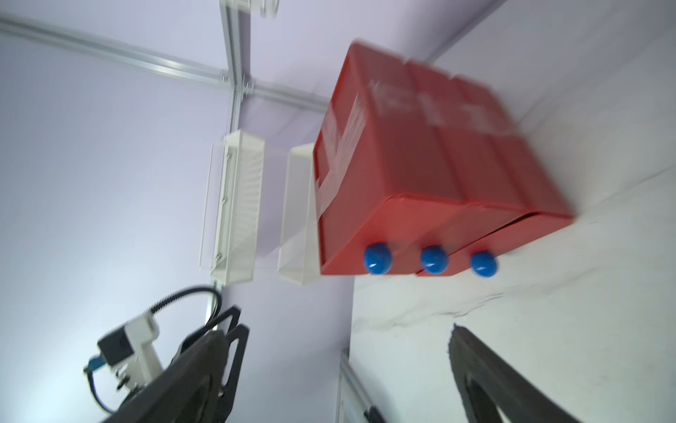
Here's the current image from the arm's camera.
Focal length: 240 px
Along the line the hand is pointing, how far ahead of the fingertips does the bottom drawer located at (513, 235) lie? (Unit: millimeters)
I'd say 161 mm.
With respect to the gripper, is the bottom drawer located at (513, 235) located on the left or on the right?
Right.
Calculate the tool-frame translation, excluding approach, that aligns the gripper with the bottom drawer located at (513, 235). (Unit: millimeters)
The gripper should go 197 mm right and 55 mm down.
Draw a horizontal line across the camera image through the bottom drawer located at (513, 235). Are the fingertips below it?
Yes.
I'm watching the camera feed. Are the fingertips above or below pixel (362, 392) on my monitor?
The fingertips appear above pixel (362, 392) in the 2D image.
